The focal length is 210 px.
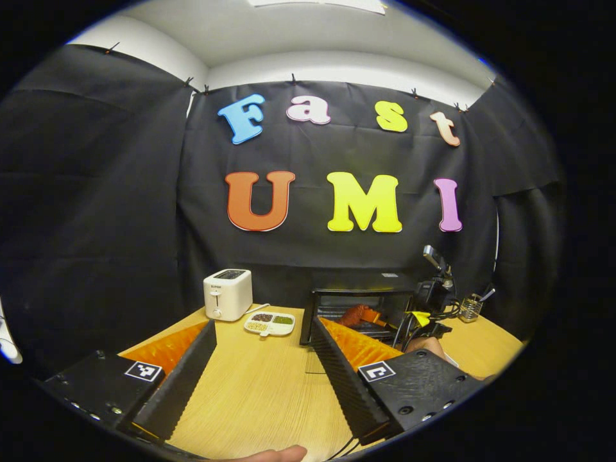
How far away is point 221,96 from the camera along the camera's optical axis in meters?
0.864

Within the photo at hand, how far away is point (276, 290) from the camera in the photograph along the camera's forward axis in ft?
2.656

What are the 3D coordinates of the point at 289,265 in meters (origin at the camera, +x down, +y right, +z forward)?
(0.158, -0.074, 0.818)

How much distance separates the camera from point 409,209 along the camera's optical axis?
86.1cm

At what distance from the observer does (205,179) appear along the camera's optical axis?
81.6 centimetres

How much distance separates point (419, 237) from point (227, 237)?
85.7cm

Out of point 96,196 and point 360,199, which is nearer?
point 96,196

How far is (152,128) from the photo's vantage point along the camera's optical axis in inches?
23.58

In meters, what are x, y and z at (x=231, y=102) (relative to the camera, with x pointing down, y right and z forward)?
(-0.823, -0.376, 0.872)

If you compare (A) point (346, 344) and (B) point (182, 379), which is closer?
(B) point (182, 379)

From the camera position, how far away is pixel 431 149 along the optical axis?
2.917ft

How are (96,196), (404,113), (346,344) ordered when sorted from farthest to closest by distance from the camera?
1. (404,113)
2. (96,196)
3. (346,344)

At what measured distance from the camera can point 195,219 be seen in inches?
31.53

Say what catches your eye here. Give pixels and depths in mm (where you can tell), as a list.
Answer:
- wooden table (256, 398)
- oven (360, 300)
- white toaster (226, 294): 545 mm
- divided dish (269, 322): 571 mm

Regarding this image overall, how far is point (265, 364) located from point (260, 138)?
101.4cm

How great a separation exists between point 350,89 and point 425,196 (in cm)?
81.1

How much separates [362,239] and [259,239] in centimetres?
43.2

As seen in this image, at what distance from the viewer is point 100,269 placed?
1.381ft
